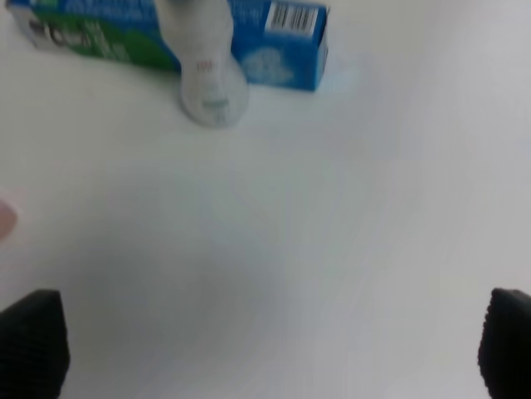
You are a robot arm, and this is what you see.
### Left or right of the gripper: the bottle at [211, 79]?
Left.

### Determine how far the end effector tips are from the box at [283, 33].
295 mm.

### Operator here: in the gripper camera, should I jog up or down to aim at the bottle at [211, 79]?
Up.

